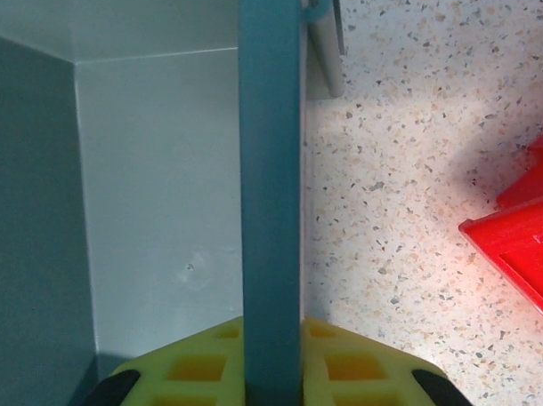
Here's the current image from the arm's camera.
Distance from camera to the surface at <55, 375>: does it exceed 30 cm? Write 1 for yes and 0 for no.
0
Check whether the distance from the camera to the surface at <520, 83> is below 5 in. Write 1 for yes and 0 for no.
0
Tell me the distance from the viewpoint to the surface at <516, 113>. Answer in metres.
About 0.162 m from the camera.
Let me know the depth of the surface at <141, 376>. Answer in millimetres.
The surface at <141, 376> sits about 60 mm away.
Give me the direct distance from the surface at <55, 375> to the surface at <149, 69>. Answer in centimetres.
About 17.4 cm, straight-line.
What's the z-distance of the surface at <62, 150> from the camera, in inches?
Depth: 7.4 in.
